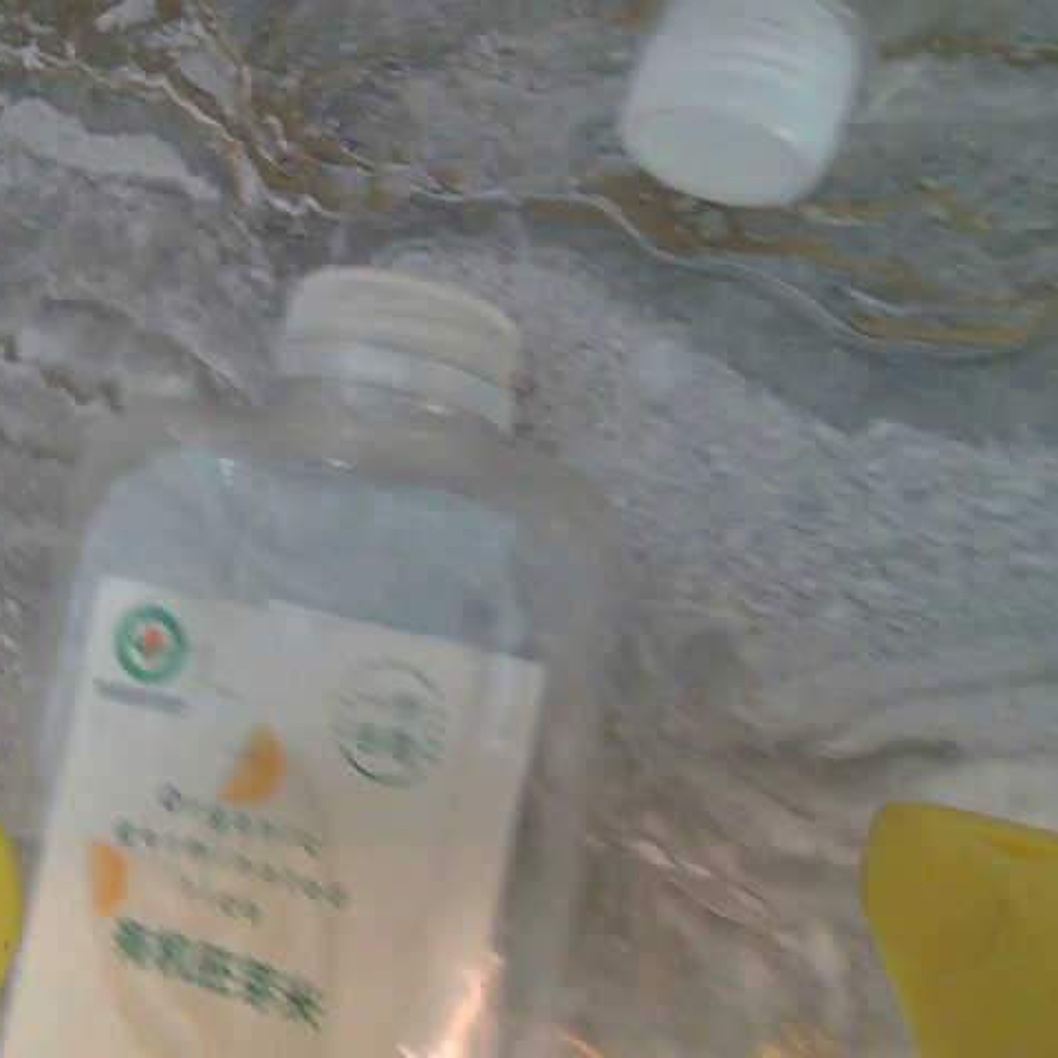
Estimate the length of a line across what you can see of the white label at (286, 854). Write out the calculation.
True size ≈ 6.7 cm
Endpoints: (51, 817), (500, 888)
Size in pixels = √((500 - 51)² + (888 - 817)²) = 455 px
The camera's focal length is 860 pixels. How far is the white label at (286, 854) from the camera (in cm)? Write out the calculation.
Depth = focal length × true size / size in pixels = 860 × 6.7 / 455 = 12.7 cm
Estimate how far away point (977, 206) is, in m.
0.147
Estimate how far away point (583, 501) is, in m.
0.163
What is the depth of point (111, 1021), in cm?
12.3
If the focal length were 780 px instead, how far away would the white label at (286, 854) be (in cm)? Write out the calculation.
Depth = focal length × true size / size in pixels = 780 × 6.7 / 455 = 11.5 cm
